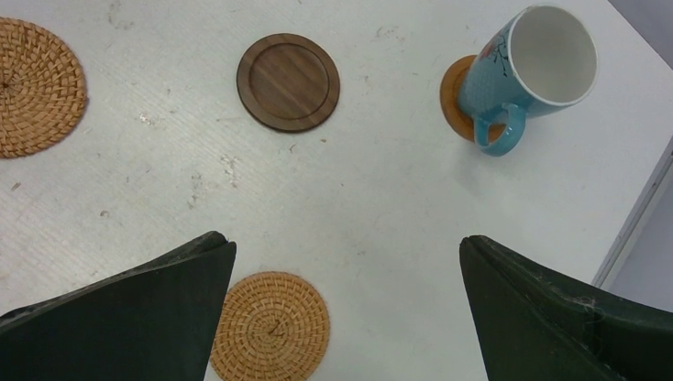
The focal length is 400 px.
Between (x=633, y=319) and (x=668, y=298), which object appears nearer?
(x=633, y=319)

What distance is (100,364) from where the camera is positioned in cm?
7.4

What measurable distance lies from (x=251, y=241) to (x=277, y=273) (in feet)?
0.11

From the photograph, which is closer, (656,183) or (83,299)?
(83,299)

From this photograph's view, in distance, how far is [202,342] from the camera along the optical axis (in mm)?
123

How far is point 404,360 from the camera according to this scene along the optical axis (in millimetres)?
352

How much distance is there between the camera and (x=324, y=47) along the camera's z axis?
0.37 m

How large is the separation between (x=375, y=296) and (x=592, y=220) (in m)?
0.26

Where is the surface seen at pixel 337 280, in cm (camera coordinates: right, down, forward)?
(0.2, 7.9, 34.7)

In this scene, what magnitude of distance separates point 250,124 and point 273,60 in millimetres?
60

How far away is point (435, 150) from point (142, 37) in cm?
27.6

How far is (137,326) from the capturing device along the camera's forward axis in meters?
0.09

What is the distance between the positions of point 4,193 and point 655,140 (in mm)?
640

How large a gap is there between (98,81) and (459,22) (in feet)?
1.11

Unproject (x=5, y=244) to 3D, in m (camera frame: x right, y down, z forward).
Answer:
(-0.240, 0.039, 0.295)

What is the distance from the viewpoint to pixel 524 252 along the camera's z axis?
1.288 feet

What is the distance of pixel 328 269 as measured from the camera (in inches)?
13.64

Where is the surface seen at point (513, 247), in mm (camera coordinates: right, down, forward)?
(178, 58, 391)

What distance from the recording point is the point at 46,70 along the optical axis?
31.1 centimetres

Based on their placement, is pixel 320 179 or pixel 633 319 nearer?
pixel 633 319

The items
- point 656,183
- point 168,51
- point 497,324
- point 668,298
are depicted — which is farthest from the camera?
point 656,183

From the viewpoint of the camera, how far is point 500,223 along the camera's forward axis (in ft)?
1.28

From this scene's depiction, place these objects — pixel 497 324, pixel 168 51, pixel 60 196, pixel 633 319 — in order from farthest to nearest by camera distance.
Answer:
1. pixel 168 51
2. pixel 60 196
3. pixel 497 324
4. pixel 633 319
